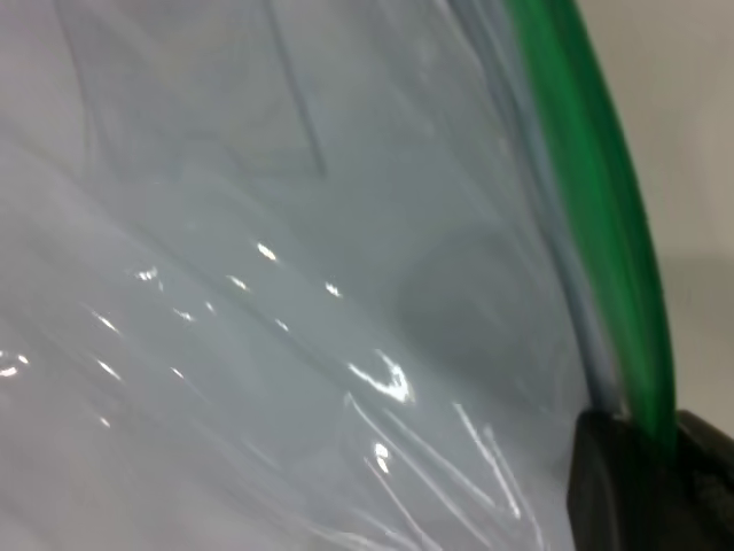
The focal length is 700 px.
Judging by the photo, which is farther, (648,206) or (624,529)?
(648,206)

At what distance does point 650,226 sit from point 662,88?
0.036m

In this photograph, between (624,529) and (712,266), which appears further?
(712,266)

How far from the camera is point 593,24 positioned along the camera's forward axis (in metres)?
0.184

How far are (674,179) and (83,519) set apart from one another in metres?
0.185

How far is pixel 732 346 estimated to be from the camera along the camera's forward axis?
18.4cm

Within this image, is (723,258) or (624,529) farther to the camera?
(723,258)

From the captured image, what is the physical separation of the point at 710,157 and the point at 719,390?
2.40 inches

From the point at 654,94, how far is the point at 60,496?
0.640ft

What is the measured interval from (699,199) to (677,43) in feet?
0.135

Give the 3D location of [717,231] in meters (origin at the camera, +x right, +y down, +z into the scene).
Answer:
(0.093, -0.013, 0.184)

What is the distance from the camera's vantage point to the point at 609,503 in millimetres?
105

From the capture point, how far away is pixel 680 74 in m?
0.184

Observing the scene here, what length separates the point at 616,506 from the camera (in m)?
0.101

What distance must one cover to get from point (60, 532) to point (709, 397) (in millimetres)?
180

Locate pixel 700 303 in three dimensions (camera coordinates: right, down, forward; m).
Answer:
(0.089, 0.006, 0.184)

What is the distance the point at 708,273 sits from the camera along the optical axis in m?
0.184

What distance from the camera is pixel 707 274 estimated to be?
0.605ft

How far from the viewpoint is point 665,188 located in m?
0.185

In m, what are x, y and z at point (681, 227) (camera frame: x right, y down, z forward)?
(0.084, -0.014, 0.185)

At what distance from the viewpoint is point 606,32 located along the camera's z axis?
0.185 meters
